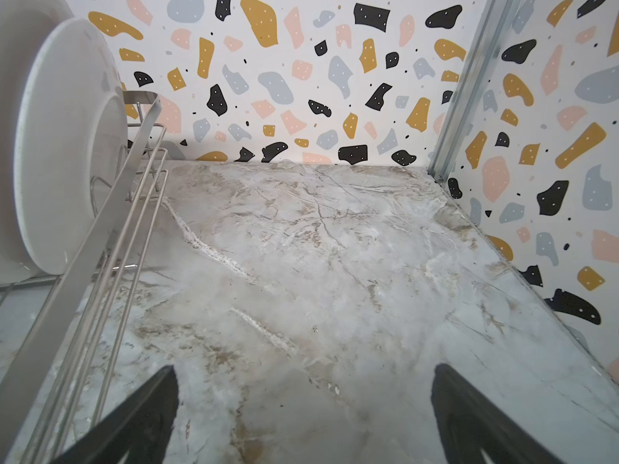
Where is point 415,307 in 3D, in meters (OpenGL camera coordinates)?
(0.098, -0.066, -0.243)

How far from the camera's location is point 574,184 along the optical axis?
0.978ft

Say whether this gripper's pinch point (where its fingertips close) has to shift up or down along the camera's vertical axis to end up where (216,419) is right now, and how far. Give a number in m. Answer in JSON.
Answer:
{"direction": "down", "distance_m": 0.062}

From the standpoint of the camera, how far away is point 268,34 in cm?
38.2

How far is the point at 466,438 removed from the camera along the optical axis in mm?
78

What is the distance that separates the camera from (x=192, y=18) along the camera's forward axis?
363 millimetres

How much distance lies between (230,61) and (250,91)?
4.8cm

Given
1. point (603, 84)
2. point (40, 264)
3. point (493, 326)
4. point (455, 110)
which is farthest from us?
point (455, 110)

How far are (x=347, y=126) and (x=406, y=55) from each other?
131 mm

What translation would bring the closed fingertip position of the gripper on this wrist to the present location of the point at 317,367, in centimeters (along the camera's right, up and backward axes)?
(0.8, -4.5, -10.0)

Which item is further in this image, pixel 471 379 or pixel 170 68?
pixel 170 68

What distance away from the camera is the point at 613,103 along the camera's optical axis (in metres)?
0.266

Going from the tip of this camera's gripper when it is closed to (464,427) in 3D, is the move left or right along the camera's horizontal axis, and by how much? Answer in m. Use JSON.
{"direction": "right", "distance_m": 0.048}

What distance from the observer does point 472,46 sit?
16.00 inches

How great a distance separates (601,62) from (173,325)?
485 millimetres

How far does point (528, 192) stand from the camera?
0.349 m

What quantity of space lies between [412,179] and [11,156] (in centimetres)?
45.2

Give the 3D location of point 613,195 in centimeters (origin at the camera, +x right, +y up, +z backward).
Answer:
(30.5, 3.4, -26.4)

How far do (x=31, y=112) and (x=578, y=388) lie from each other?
1.288 ft

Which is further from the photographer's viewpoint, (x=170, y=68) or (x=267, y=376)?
(x=170, y=68)

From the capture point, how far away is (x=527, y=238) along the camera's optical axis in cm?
34.9

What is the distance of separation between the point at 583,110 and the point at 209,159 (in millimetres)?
526

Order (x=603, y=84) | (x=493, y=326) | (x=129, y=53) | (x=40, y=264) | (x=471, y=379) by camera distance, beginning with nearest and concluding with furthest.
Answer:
(x=40, y=264), (x=471, y=379), (x=493, y=326), (x=603, y=84), (x=129, y=53)

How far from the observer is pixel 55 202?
0.162 m

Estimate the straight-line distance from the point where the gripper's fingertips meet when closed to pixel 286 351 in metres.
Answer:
0.115

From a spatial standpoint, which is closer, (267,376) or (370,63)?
(267,376)

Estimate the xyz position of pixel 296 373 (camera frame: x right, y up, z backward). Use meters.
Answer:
(-0.010, -0.097, -0.190)
